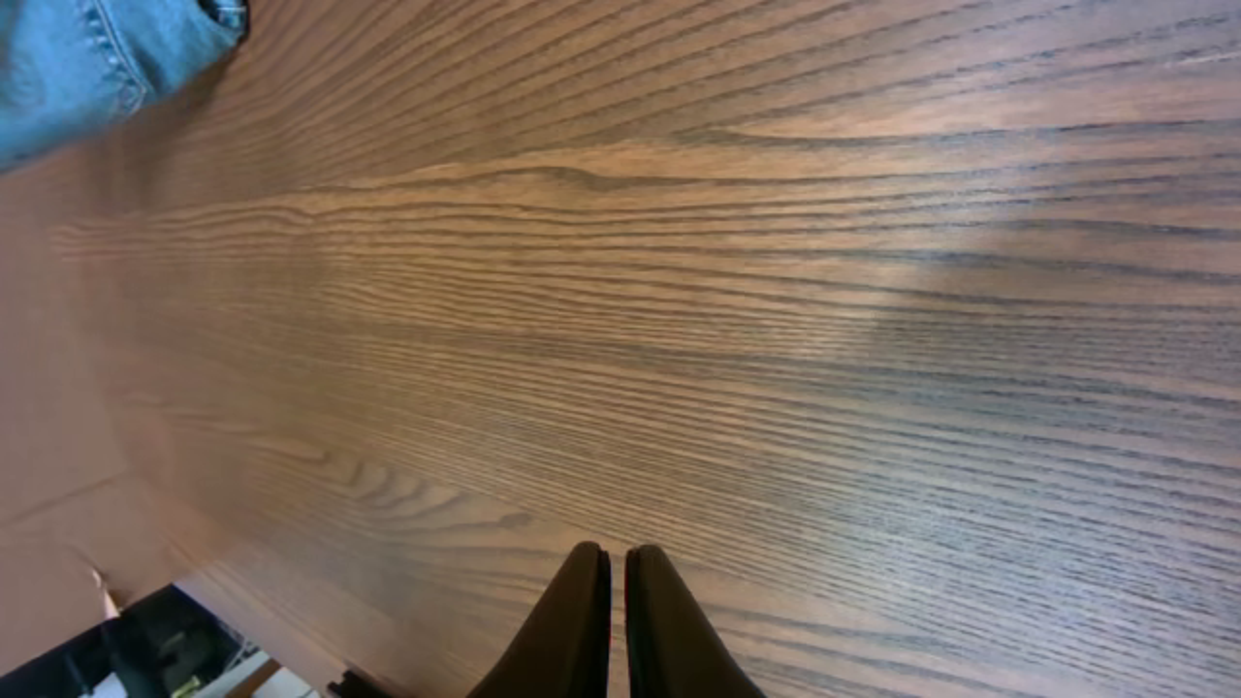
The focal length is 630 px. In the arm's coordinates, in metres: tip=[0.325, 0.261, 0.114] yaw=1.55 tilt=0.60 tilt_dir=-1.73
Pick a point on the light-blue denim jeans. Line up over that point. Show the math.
Light-blue denim jeans: pixel (97, 55)
Going straight down, the gripper lands at: (843, 347)
Gap right in the picture ≈ -0.365 m
Gap up in the picture ≈ 0.093 m
Picture right, in the arm's axes = (cos(yaw), sin(yaw)) = (cos(1.55), sin(1.55)) = (0.021, 1.000)
Picture up, in the arm's axes = (-sin(yaw), cos(yaw)) = (-1.000, 0.021)
Move = gap right · picture right + gap up · picture up = -0.365 · (0.021, 1.000) + 0.093 · (-1.000, 0.021) = (-0.101, -0.363) m
Goal = tip + move = (0.325, 0.261) + (-0.101, -0.363) = (0.224, -0.102) m
Distance to move = √((-0.101)² + (-0.363)²) = 0.377 m
Lined up before moving (within 0.02 m)? 0.377 ≥ 0.02, so no
